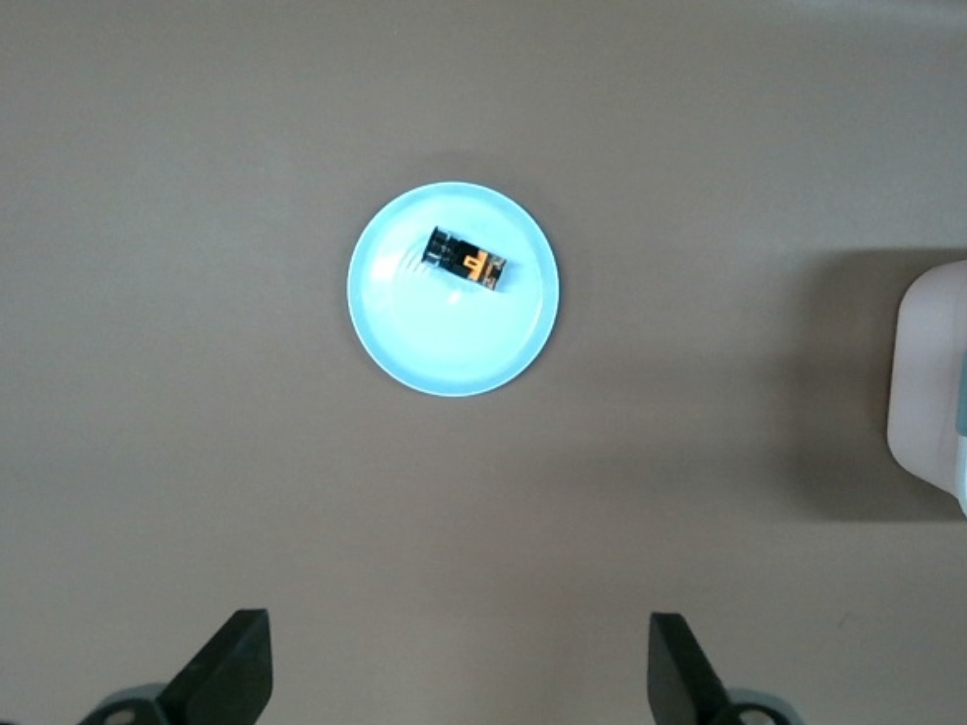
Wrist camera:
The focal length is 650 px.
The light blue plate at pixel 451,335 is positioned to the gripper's left.
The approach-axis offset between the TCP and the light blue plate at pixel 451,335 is 16.8 inches.
